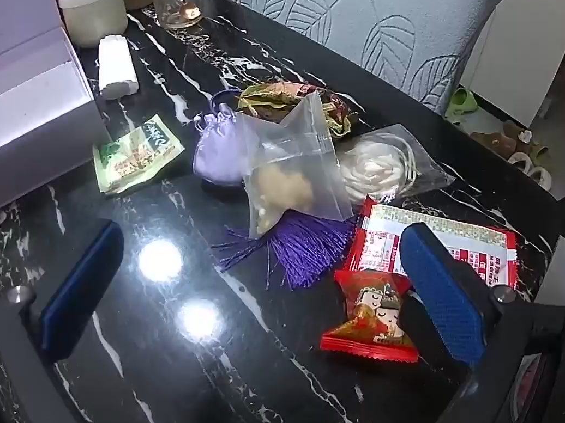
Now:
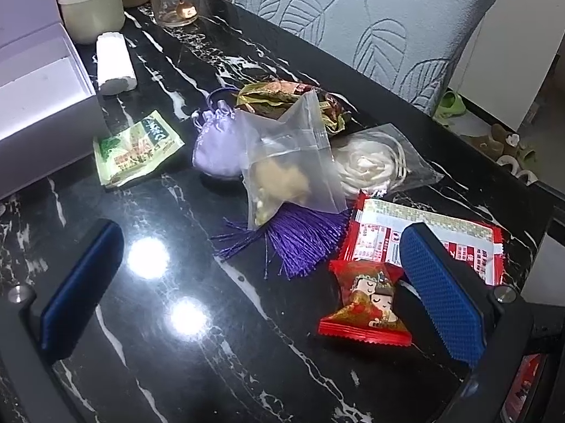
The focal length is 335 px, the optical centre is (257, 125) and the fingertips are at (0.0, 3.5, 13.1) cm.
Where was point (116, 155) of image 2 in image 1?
[116, 162]
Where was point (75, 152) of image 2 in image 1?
[75, 158]
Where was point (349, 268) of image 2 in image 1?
[355, 279]
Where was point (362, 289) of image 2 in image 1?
[367, 303]
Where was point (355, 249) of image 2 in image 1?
[361, 258]
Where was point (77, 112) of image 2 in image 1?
[77, 118]
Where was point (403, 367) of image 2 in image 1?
[409, 382]
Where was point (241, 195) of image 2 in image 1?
[243, 202]
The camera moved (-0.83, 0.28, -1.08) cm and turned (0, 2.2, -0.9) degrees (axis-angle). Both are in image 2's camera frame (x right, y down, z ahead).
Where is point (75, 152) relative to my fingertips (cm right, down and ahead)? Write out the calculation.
In image 1: (75, 158)
Lens distortion: noticeable, but triangulation still works here
Without the rotation = (75, 158) rotated by (0, -2.2, 0.9) degrees = (57, 156)
Parallax in x = 57 − 75 = -18 px
Pixels from centre = 57 − 257 = -200 px
Depth = (focal length × move right − pixels from centre × move ahead) ÷ parallax = (335 × (-0.83) − (-200) × (-1.08)) ÷ (-18) = (-278.05 − 216) ÷ (-18) = -494.05 ÷ (-18) = 27.4 cm
Right of the camera ≈ -16.7 cm
Down from the camera ≈ 2.4 cm
From the fingertips = (right, down, depth) − fingertips = (-16.7, 2.4, 27.4) − (0.0, 3.5, 13.1) = (-16.7, -1.1, 14.3) cm
Would closing now pinch that exact spot? no
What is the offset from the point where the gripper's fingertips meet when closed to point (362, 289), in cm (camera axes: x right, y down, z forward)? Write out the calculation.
In image 1: (367, 303)
Lens distortion: too large to triangulate
Depth by eye ≈ 16.4 cm
Right of the camera ≈ 5.8 cm
Down from the camera ≈ 9.2 cm
From the fingertips = (right, down, depth) − fingertips = (5.8, 9.2, 16.4) − (0.0, 3.5, 13.1) = (5.8, 5.7, 3.3) cm
Would closing now pinch that exact spot? no
